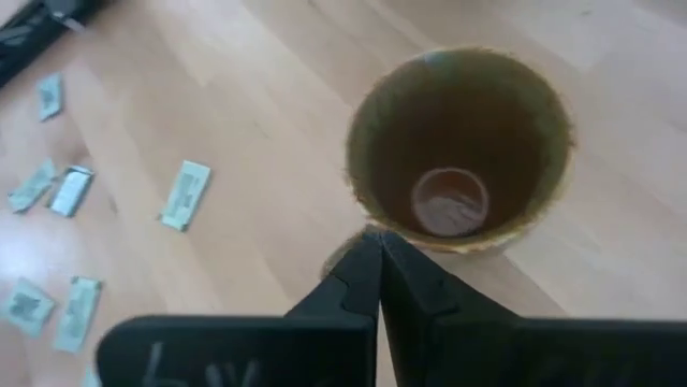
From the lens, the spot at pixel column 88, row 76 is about 42.5 cm away.
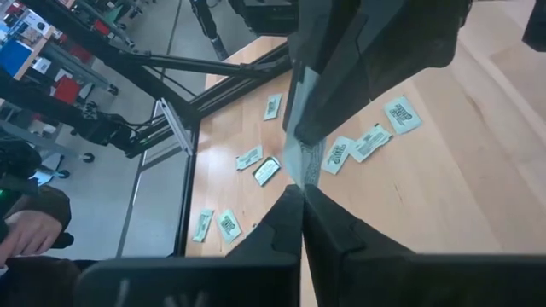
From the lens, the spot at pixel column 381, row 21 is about 10.0 cm away.
